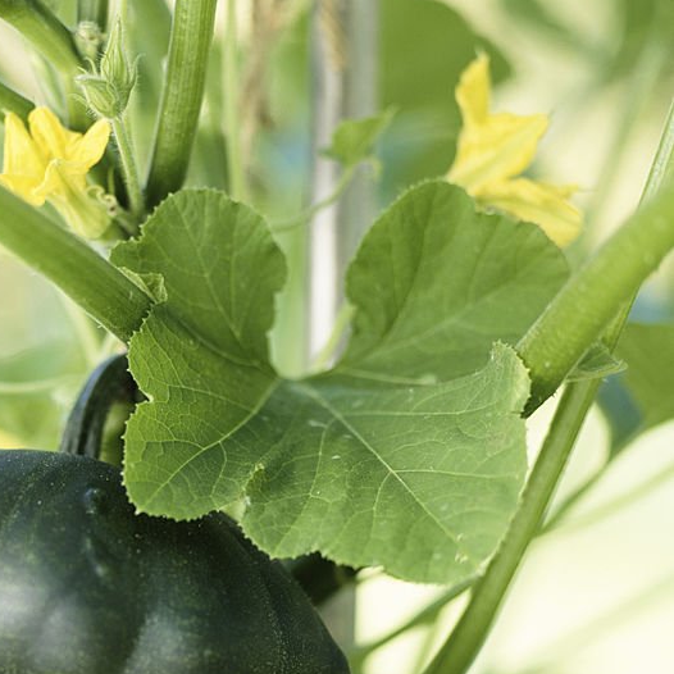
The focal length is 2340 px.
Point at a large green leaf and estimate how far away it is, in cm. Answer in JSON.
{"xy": [356, 419], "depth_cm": 53.3}
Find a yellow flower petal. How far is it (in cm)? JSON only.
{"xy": [506, 159], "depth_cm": 61.6}
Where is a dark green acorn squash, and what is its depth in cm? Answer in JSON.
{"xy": [58, 616], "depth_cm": 50.1}
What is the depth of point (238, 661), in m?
0.509
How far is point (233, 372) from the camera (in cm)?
54.0
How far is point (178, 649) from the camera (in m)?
0.506
